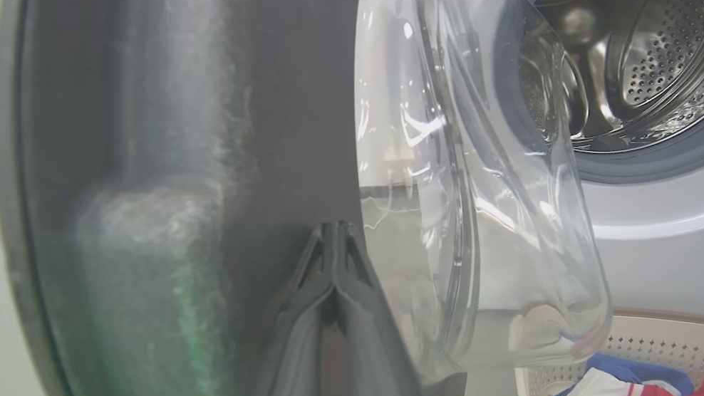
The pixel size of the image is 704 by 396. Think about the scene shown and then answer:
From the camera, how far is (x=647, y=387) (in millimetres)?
413

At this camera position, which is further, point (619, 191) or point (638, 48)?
point (638, 48)

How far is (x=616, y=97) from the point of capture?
2.414 feet

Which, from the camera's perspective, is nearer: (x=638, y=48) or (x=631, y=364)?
(x=631, y=364)

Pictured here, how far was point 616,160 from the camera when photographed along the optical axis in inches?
18.56

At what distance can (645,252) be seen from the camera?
1.595ft

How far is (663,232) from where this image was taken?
18.47 inches

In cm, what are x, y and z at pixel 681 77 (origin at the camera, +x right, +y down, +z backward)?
(66.0, -24.3, -67.5)

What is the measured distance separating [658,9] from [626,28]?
5.7 cm

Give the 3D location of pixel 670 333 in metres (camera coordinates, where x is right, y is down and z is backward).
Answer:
(0.442, 0.188, -0.460)

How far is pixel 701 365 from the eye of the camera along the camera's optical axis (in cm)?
44.7

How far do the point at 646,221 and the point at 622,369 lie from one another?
8.15 inches

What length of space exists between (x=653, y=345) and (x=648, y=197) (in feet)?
0.70

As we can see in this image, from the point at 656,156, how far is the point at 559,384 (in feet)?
1.18

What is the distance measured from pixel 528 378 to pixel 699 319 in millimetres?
243

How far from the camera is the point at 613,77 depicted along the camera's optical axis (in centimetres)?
72.0

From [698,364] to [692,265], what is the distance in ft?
0.45

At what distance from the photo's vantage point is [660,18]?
648 millimetres

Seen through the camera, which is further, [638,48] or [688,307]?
[638,48]

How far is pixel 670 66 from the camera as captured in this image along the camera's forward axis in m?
0.68

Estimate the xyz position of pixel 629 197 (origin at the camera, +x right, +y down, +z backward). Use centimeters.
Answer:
(38.6, -0.1, -47.6)
